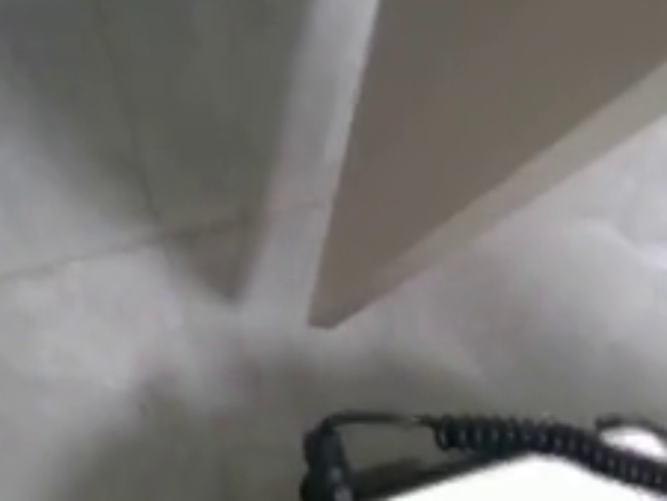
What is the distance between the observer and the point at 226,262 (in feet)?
2.61

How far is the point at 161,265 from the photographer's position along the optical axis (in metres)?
0.78

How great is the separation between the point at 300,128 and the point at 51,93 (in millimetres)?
210

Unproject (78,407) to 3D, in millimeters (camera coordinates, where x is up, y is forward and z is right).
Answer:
(-124, 737, -201)

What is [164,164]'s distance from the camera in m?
0.81

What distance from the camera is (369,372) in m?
0.80

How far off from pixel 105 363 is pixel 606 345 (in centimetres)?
43.8

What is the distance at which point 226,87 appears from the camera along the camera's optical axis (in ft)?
2.74

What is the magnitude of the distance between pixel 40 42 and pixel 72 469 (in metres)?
0.35

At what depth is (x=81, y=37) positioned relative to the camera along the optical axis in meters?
0.81

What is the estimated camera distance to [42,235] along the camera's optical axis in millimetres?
763

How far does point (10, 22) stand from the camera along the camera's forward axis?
0.80 metres

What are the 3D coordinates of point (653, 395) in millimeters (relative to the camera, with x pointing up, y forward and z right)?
(-131, 866, 284)

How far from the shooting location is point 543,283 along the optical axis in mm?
864

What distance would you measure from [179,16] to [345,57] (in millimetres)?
147

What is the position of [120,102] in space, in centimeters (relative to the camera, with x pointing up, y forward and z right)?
(12.2, 80.9, -17.9)

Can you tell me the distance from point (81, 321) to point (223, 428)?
142mm

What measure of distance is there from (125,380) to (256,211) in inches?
7.06

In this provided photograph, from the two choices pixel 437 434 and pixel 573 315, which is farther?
pixel 573 315
